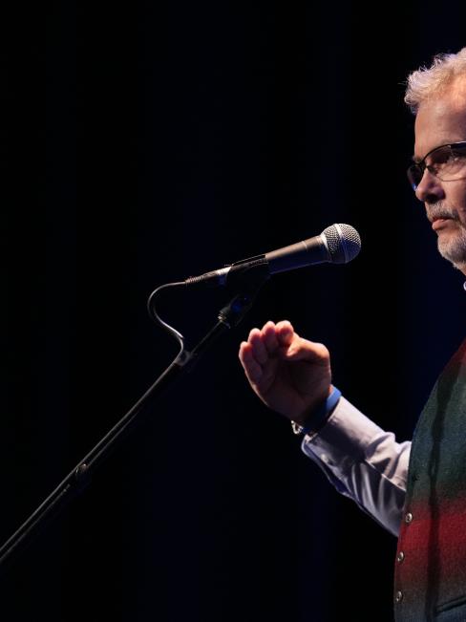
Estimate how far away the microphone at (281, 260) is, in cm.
626.3
